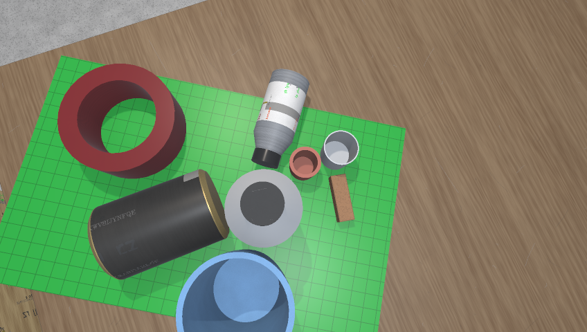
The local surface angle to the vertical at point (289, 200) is 32°.
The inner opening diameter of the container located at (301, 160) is 2.7 centimeters.
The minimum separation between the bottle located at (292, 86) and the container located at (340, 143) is 3.3 centimeters.
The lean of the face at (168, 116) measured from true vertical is 90°.
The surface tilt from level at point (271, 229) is 58°.
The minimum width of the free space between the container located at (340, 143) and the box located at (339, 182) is 0.7 centimeters.
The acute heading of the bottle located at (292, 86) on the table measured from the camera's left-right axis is 74°.
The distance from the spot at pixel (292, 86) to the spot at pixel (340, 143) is 8.6 centimeters.
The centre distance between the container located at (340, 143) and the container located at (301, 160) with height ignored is 4.0 centimeters.
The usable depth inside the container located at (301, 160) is 2.8 centimeters.
